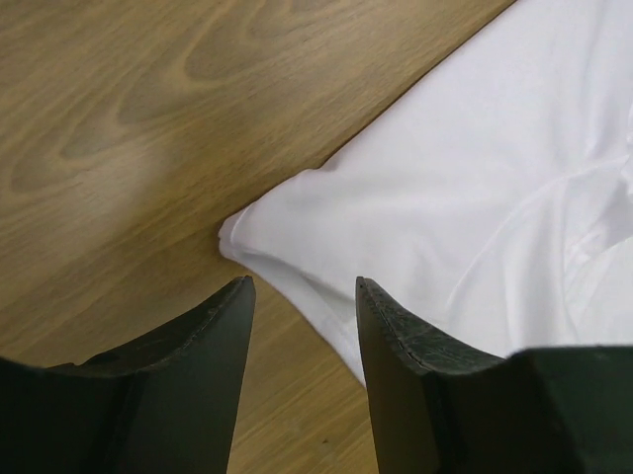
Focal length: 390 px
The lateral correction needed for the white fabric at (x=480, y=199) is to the right.
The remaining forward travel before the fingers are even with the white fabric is 0.09 m.
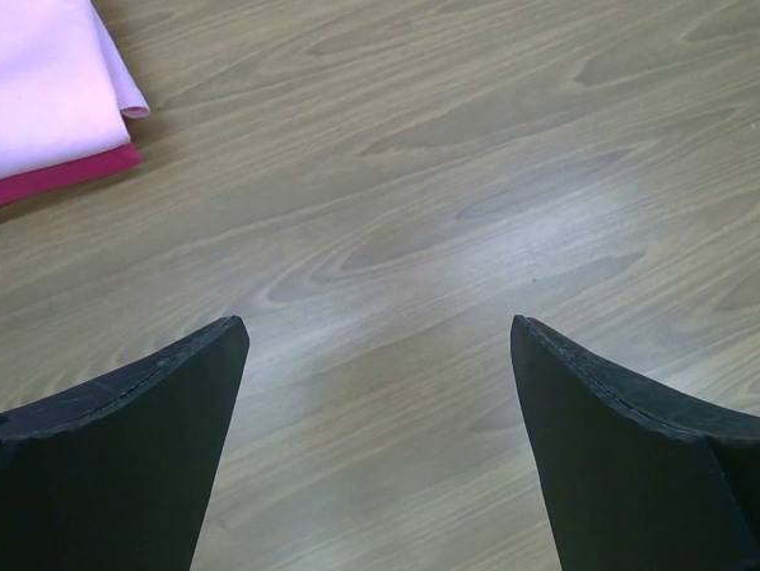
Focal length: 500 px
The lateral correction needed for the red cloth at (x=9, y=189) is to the left.
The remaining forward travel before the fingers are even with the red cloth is 0.16 m.
